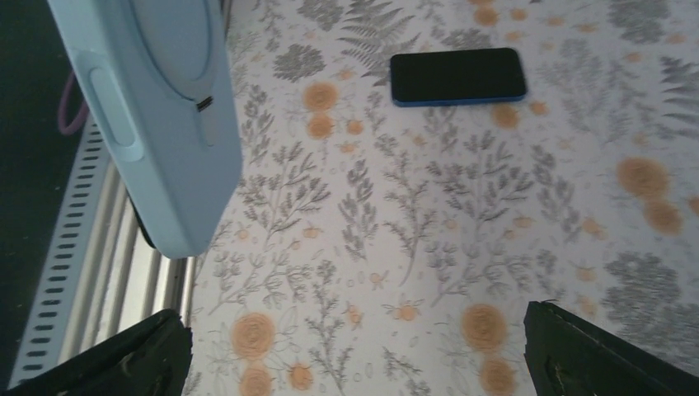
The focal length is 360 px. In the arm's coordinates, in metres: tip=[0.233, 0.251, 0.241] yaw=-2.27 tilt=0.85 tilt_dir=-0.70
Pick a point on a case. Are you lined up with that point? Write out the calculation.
Case: at (157, 107)
Going straight down, the gripper lands at: (361, 345)
Gap right in the image ≈ -0.054 m
Gap up in the image ≈ 0.054 m
Image right, in the arm's axes = (cos(yaw), sin(yaw)) = (cos(-2.27), sin(-2.27)) = (-0.644, -0.765)
Image up, in the arm's axes = (-sin(yaw), cos(yaw)) = (0.765, -0.644)
Move = gap right × image right + gap up × image up = -0.054 × (-0.644, -0.765) + 0.054 × (0.765, -0.644) = (0.076, 0.007) m
Goal = tip + move = (0.233, 0.251) + (0.076, 0.007) = (0.309, 0.258) m
Length of the move = √(0.076² + 0.007²) = 0.076 m
Lined up (within 0.02 m)? 0.076 ≥ 0.02, so no
